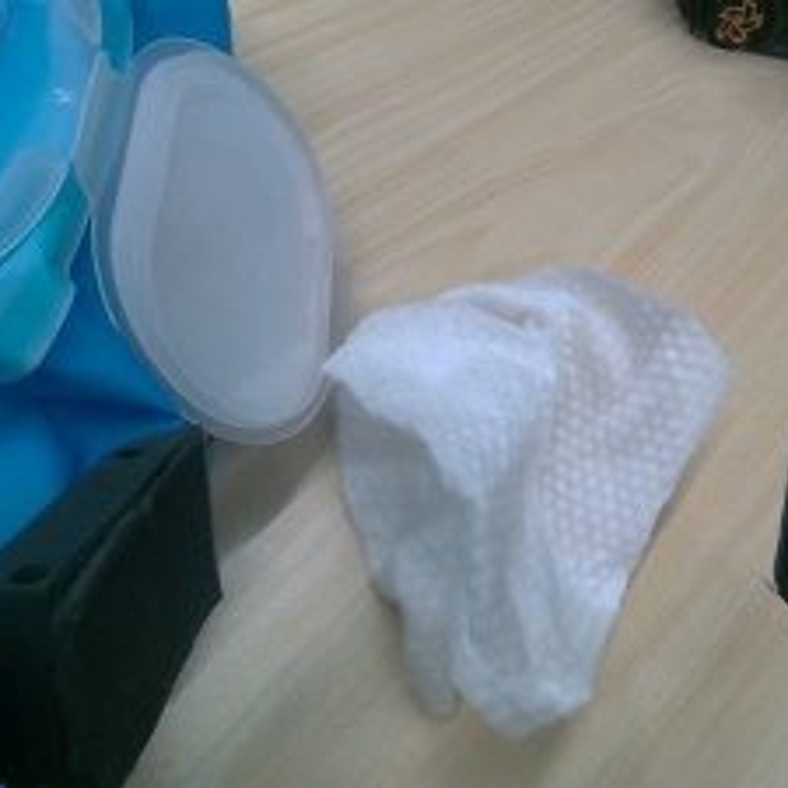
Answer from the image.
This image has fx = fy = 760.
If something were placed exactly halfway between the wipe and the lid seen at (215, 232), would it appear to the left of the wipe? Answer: yes
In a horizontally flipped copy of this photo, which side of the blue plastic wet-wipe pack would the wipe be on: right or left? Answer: left
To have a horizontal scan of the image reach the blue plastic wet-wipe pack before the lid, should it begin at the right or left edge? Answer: left
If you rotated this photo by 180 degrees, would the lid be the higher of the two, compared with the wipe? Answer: no
